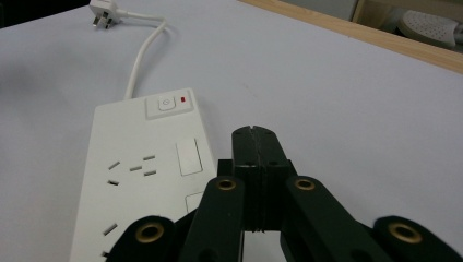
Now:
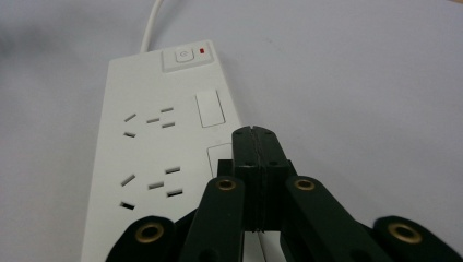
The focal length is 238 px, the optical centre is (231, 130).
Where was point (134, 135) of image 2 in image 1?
[118, 183]
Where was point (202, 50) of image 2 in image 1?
[183, 99]
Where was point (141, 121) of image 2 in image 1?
[124, 169]
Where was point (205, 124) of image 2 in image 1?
[184, 173]
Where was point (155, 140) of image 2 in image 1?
[137, 188]
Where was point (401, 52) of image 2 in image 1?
[360, 100]
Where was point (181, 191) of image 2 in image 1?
hidden
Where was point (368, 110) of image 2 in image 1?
[331, 155]
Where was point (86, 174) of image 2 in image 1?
[68, 219]
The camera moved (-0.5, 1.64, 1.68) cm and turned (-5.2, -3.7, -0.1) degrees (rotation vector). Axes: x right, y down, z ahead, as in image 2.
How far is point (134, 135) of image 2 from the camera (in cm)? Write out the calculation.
Same point in image 1: (118, 183)
Lens distortion: small
Corrected for the turn = (118, 183) rotated by (5.2, 3.7, 0.1) degrees = (138, 159)
Disparity in y = 159 − 135 = 24 px
Pixels from centre = 159 − 130 = 29 px
Depth = (focal length × move down − pixels from centre × move ahead) / disparity = (238 × 1.64 − 29 × 1.68) / 24 = (390.32 − 48.72) / 24 = 341.6 / 24 = 14.2 cm
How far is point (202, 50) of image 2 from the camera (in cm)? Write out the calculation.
Same point in image 1: (183, 99)
Lens distortion: small
Corrected for the turn = (183, 99) rotated by (5.2, 3.7, 0.1) degrees = (198, 77)
Disparity in y = 77 − 50 = 27 px
Pixels from centre = 77 − 130 = -53 px
Depth = (focal length × move down − pixels from centre × move ahead) / disparity = (238 × 1.64 − (-53) × 1.68) / 27 = (390.32 − (-89.04)) / 27 = 479.36 / 27 = 17.8 cm
